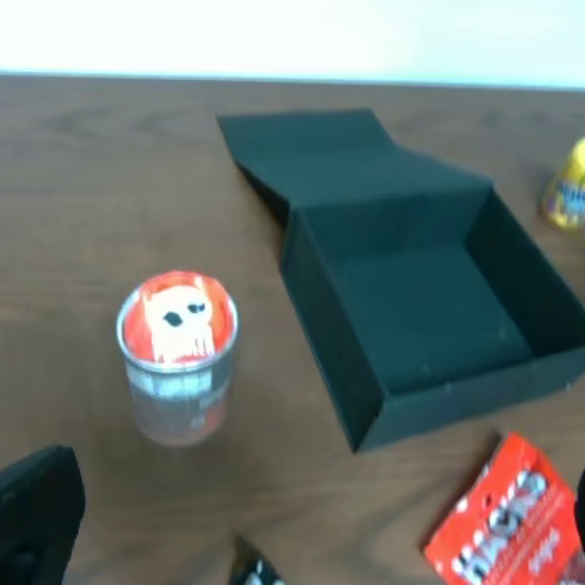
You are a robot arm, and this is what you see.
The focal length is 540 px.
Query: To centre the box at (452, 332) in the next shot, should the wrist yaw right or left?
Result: Right
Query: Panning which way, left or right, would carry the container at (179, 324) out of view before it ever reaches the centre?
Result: Right
